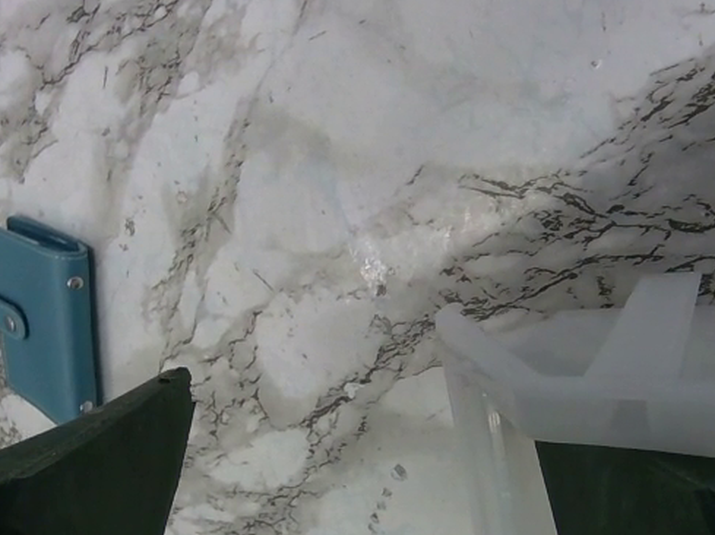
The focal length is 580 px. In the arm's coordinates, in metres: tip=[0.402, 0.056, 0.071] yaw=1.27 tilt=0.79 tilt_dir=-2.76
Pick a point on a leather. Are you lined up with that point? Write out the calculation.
Leather: pixel (41, 316)
Spot straight below the gripper: (449, 327)
Offset right in the image ≈ -0.225 m
Offset up in the image ≈ -0.026 m
Image right, in the arm's axes = (cos(yaw), sin(yaw)) = (cos(1.27), sin(1.27)) = (0.296, 0.955)
Image up, in the arm's axes = (-sin(yaw), cos(yaw)) = (-0.955, 0.296)
Move = offset right × image right + offset up × image up = -0.225 × (0.296, 0.955) + (-0.026) × (-0.955, 0.296) = (-0.042, -0.223) m
Target = tip + move = (0.402, 0.056) + (-0.042, -0.223) = (0.360, -0.167) m
Length of the move = √((-0.042)² + (-0.223)²) = 0.227 m
Lined up (within 0.02 m)? 0.227 ≥ 0.02, so no
